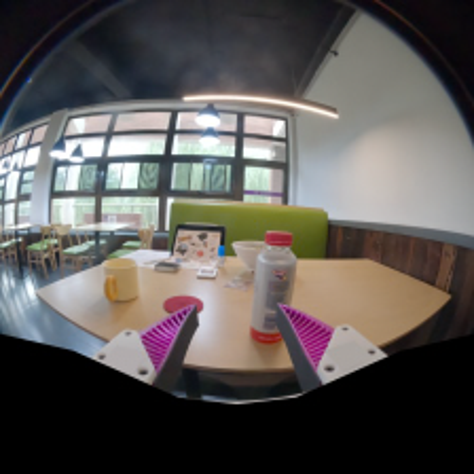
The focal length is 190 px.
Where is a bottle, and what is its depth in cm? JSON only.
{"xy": [276, 269], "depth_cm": 24.1}
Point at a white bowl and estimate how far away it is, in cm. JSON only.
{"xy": [248, 250], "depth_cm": 59.6}
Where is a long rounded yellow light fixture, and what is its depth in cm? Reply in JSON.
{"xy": [307, 106], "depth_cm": 101.1}
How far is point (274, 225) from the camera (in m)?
1.432
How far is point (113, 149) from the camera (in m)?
2.463
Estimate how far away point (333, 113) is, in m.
1.011
